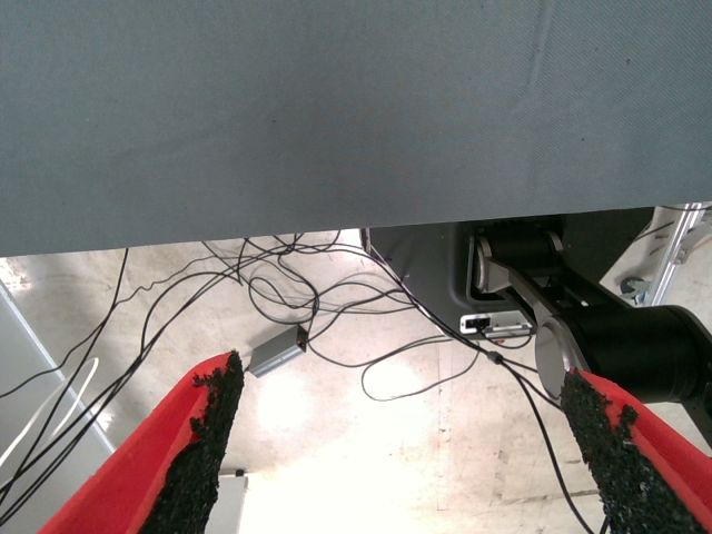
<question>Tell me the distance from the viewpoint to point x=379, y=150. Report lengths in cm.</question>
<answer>Roughly 22.5 cm.</answer>
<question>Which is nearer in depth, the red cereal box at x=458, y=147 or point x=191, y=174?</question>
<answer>No red cereal box in view, so I can't say.</answer>
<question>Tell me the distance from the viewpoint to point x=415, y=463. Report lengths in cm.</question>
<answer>Roughly 199.3 cm.</answer>
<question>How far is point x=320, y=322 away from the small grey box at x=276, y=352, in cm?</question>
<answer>Roughly 17.8 cm.</answer>
